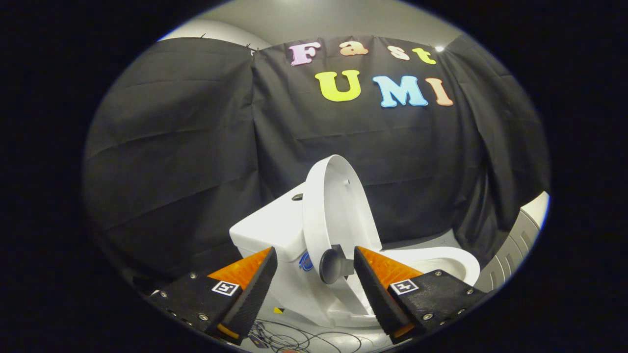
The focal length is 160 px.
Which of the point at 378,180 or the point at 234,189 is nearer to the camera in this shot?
the point at 234,189

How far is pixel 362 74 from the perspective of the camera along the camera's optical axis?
865 mm

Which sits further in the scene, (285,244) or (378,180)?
(378,180)

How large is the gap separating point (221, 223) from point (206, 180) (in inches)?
10.21

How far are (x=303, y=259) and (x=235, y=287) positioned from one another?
0.426 feet

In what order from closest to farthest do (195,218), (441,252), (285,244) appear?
(285,244)
(441,252)
(195,218)

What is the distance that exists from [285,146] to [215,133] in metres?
0.467

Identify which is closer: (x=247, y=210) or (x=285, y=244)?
(x=285, y=244)

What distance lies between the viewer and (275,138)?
3.268 feet

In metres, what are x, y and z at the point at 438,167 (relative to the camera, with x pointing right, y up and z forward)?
(0.835, 0.124, 0.892)

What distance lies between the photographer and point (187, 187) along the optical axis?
54.7 centimetres

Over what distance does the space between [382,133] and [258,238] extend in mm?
994

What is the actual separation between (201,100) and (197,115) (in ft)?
0.386

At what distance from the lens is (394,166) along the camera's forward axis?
95.1 cm

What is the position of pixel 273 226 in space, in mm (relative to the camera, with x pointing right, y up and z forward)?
(-62, -69, 207)

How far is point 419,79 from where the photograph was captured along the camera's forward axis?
30.42 inches

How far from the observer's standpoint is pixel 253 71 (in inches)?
35.17

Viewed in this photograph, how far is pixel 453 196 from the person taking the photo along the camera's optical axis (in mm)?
904

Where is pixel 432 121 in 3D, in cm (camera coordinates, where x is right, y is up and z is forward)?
(79.5, 49.4, 83.5)

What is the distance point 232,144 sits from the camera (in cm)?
80.6

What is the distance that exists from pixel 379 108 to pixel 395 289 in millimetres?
1107

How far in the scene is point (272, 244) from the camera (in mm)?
171

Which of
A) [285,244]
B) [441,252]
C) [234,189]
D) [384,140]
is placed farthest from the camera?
[384,140]
